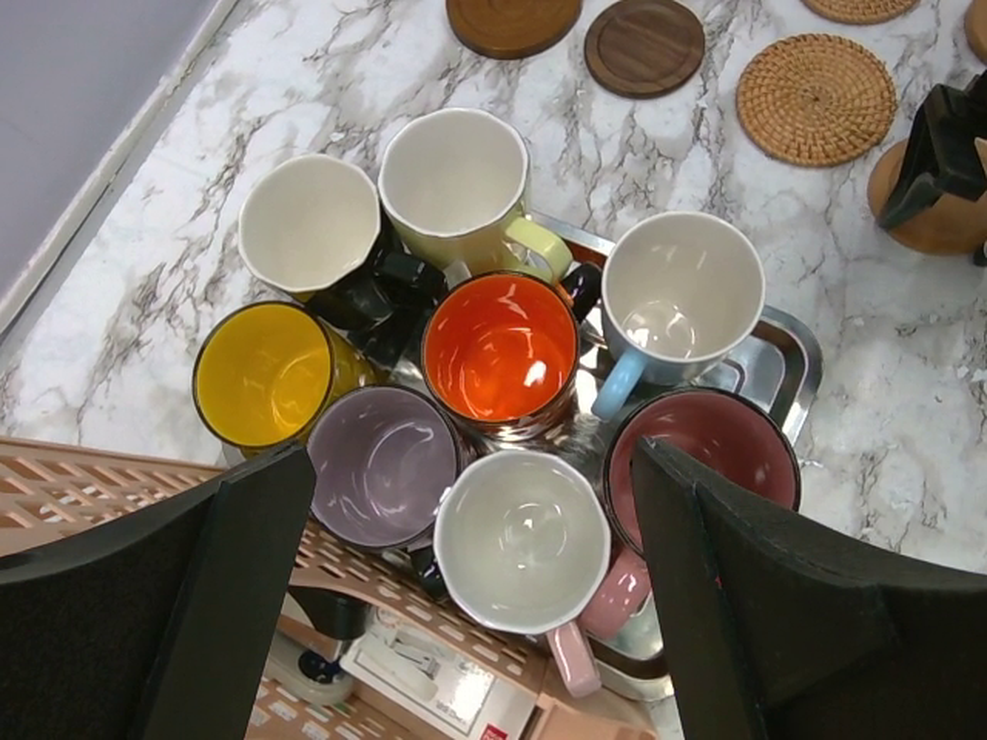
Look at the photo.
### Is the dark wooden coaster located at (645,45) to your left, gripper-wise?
No.

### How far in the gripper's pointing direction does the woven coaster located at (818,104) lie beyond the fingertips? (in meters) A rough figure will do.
0.34 metres along the approach axis.

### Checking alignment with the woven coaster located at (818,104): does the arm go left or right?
Right!

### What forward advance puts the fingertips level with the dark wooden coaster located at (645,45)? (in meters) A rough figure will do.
Roughly 0.40 metres.

